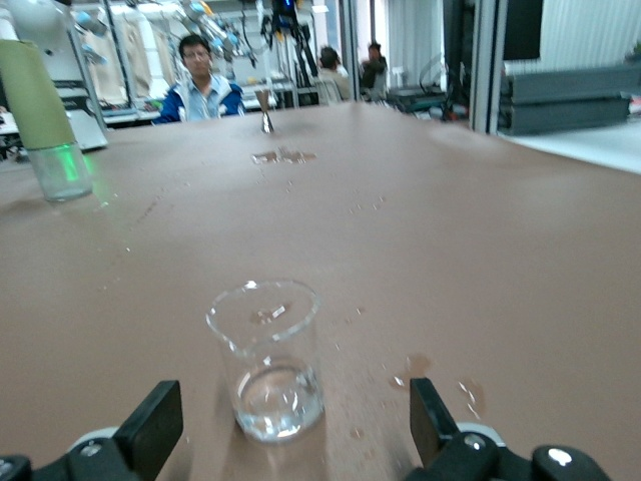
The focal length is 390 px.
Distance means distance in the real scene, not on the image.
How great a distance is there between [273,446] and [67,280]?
28.4cm

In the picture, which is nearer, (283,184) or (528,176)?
(528,176)

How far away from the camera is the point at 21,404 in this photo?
21.5cm

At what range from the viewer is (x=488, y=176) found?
53.5 centimetres

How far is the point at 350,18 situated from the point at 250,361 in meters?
1.822

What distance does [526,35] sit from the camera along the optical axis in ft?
3.329

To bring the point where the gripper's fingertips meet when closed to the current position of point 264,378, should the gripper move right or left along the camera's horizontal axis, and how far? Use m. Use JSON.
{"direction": "left", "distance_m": 0.022}

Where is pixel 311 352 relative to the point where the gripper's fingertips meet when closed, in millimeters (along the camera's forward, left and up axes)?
(71, -4, -7)

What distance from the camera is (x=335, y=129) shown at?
1.080 m

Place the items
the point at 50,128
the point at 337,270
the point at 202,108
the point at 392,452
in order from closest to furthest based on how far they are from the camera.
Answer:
the point at 392,452
the point at 337,270
the point at 50,128
the point at 202,108

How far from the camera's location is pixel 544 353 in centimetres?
21.5

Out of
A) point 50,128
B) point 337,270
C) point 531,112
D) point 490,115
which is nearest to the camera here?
point 337,270

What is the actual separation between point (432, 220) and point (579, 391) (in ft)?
0.787

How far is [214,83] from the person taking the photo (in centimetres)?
241.3

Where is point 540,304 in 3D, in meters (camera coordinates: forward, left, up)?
(0.258, -0.145, -0.042)

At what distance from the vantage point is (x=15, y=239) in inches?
18.41

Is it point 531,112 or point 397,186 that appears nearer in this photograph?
point 397,186

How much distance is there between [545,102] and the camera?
0.800 m

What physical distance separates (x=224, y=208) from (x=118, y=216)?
0.478 feet

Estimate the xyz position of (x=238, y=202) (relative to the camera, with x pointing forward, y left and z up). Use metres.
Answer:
(0.528, 0.114, 0.053)

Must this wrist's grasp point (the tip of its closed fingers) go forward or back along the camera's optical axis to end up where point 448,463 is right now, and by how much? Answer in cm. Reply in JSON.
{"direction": "back", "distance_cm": 6.9}

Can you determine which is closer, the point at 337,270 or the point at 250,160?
the point at 337,270

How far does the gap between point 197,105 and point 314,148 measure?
1833mm

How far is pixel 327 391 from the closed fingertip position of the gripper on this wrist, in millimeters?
47

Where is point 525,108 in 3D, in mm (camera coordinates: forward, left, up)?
(806, -424, 279)

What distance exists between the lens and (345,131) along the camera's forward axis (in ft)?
3.362

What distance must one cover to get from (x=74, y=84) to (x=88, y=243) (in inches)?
33.65
